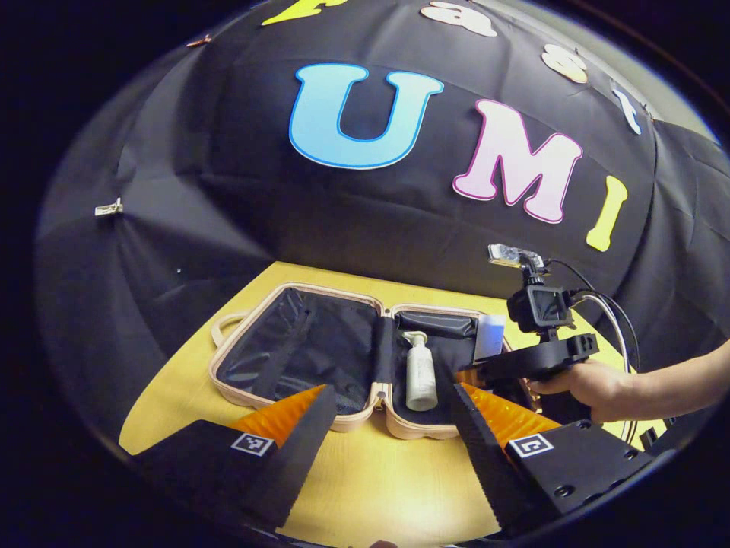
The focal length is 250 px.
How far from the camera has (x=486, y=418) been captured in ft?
0.29

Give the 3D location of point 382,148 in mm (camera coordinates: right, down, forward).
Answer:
(27, -296, 453)

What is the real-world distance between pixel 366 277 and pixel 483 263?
0.34 meters

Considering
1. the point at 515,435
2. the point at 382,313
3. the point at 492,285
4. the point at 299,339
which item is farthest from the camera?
the point at 492,285

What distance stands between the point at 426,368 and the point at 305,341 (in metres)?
0.20

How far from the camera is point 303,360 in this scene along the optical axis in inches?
13.39

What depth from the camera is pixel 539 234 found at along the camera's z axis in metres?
0.55

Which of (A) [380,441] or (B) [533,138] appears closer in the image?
(A) [380,441]

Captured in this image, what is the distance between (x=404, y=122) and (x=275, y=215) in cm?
39.4

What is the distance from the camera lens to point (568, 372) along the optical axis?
163 millimetres

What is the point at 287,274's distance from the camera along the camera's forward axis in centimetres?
67.3

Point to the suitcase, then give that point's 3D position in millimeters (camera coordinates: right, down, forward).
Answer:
(335,357), at (-48, 142, 354)

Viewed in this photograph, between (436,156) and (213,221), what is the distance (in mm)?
599

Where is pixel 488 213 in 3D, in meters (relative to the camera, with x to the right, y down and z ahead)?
(0.297, -0.172, 0.532)

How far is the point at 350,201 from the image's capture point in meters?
0.55

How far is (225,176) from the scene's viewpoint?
0.50m

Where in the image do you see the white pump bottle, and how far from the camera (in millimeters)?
[420,373], 344 millimeters

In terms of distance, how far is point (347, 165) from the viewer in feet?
1.57

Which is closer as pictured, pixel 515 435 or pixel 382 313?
pixel 515 435
